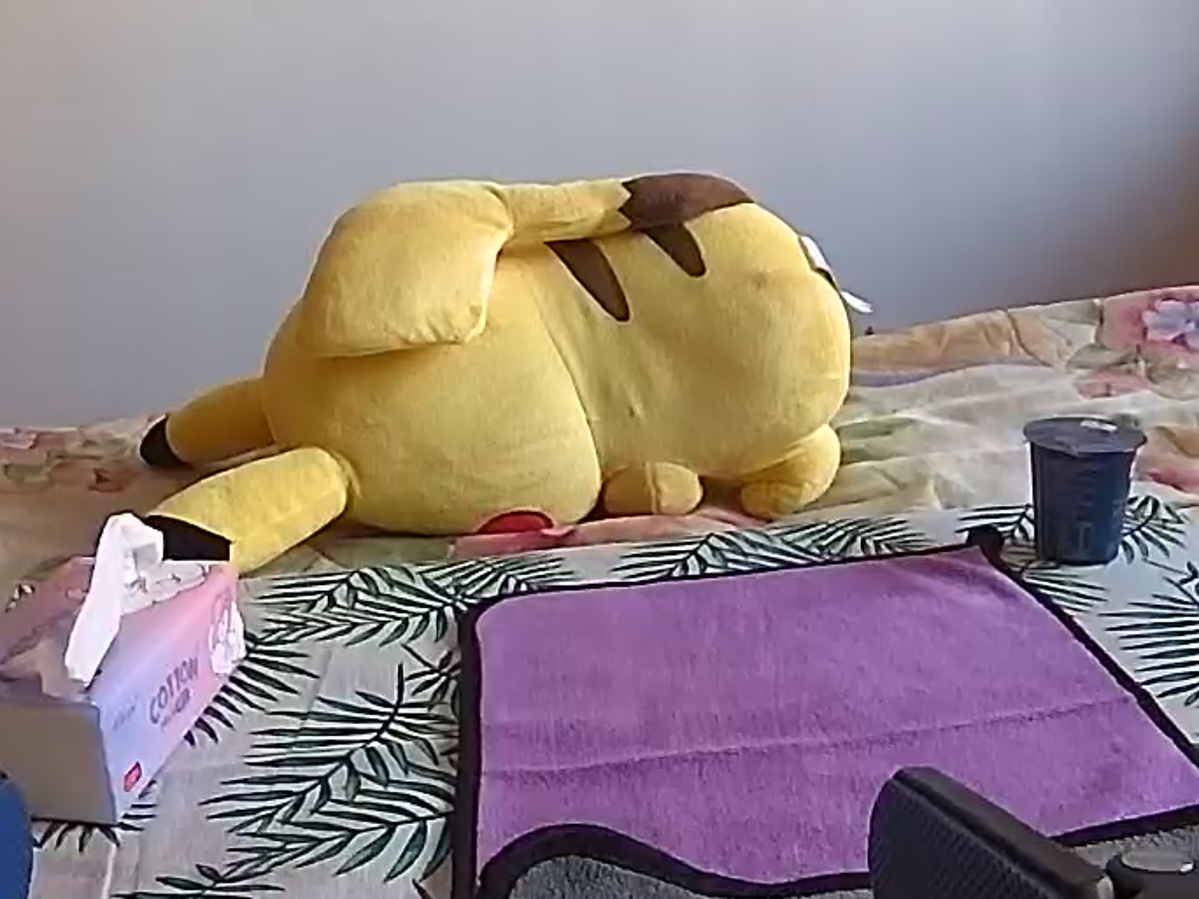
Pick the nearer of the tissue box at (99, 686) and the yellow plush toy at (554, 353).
the tissue box
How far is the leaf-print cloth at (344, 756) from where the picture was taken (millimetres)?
521mm
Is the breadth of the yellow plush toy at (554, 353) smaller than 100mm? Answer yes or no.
no
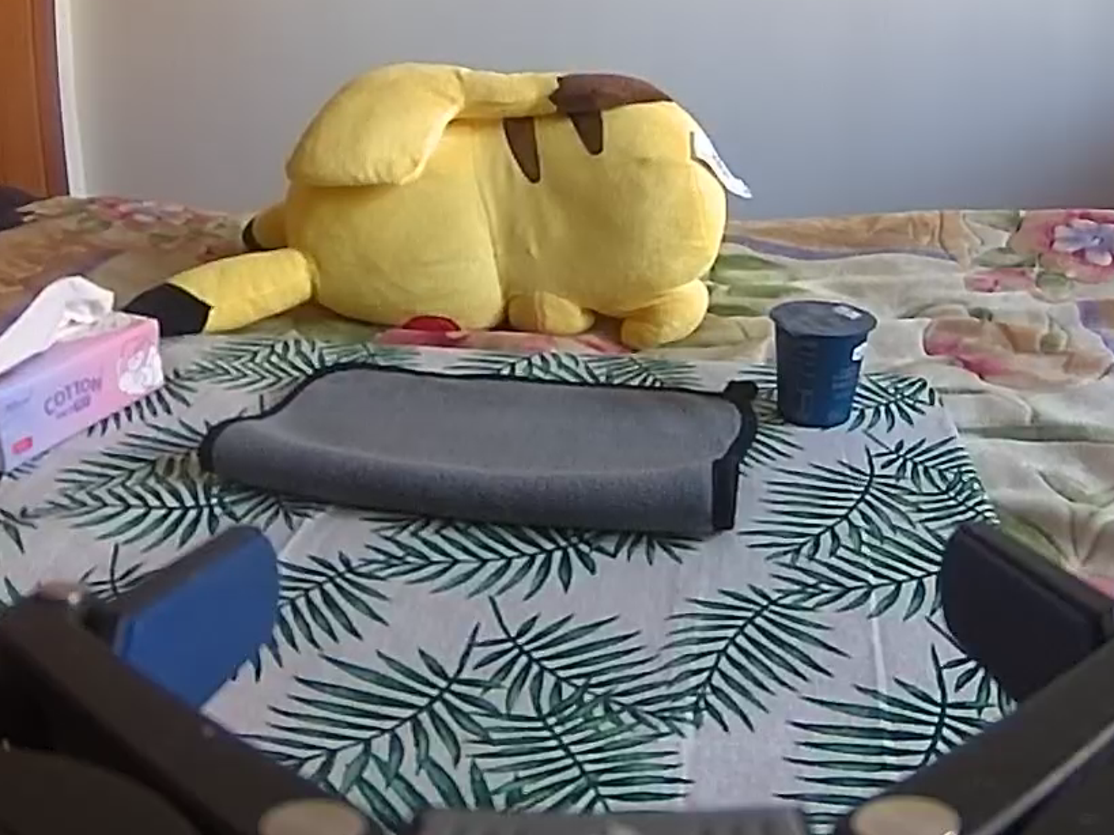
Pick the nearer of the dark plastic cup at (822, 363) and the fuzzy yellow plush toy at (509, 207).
the dark plastic cup
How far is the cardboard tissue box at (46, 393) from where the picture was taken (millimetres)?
541mm
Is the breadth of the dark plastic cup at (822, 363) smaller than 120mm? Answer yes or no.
yes
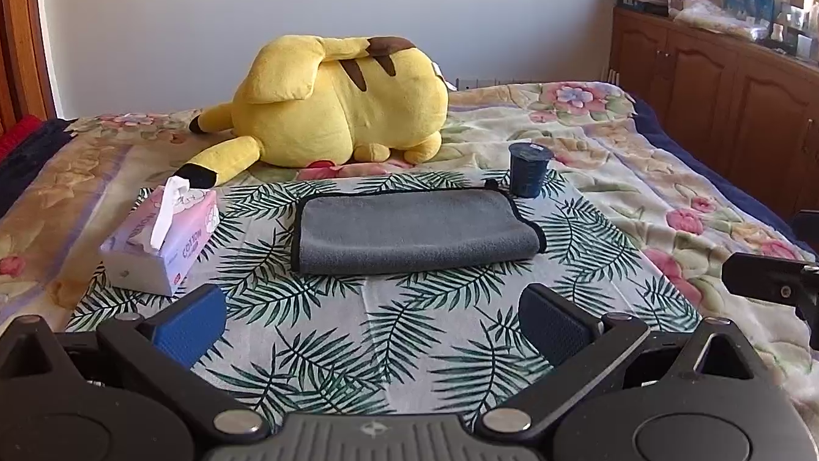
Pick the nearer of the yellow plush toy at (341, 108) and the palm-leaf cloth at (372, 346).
the palm-leaf cloth
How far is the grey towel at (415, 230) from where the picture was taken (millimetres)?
546mm
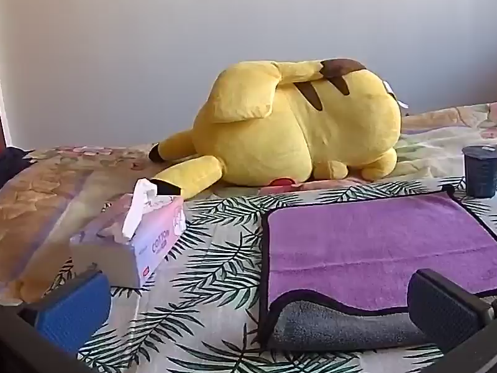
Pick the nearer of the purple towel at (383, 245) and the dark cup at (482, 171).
the purple towel
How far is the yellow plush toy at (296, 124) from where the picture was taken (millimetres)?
809mm
